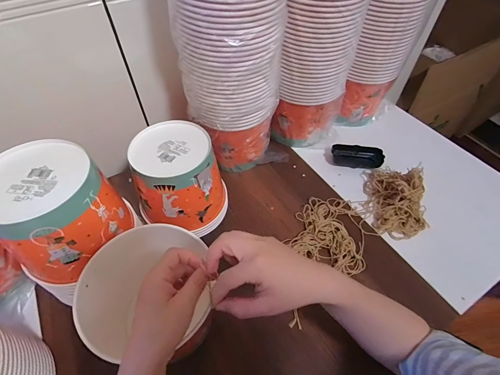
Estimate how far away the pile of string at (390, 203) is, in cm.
55.0
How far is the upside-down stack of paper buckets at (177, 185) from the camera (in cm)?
51.4
